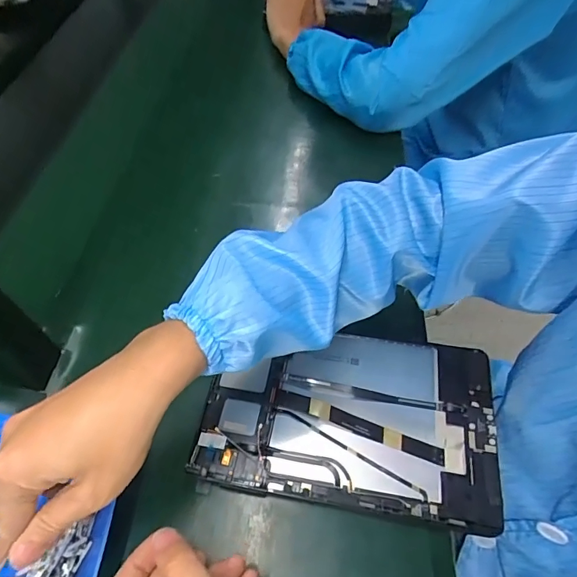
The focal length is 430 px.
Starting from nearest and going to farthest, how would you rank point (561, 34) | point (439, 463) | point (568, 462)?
1. point (568, 462)
2. point (439, 463)
3. point (561, 34)

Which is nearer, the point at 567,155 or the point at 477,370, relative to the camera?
the point at 567,155

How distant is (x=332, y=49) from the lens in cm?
62.3

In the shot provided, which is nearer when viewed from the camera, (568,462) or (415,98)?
(568,462)

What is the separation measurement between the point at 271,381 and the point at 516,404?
198mm

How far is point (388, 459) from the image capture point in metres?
0.340

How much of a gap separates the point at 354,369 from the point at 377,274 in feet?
0.338

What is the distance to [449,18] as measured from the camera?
51.6 cm

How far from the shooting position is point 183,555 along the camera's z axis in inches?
9.90

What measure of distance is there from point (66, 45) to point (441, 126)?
1.285m

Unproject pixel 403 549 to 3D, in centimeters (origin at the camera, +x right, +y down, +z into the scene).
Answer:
(8.5, 19.3, 31.4)

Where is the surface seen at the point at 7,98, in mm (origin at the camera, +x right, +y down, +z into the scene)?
(-892, -603, 1352)

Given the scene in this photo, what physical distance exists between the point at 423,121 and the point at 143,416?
0.558 metres

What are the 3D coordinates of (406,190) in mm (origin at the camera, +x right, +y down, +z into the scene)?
(92, -77, 333)

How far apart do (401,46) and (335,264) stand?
401mm

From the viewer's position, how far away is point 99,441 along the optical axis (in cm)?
23.8

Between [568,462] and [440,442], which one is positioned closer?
[568,462]

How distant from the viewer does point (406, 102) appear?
1.869ft

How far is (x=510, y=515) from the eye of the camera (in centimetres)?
34.7

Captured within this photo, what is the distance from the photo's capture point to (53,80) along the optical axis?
1.408 metres

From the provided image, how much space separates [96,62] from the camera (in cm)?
143.4

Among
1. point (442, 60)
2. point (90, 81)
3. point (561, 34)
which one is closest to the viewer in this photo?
point (442, 60)

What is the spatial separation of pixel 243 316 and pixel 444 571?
0.235 metres
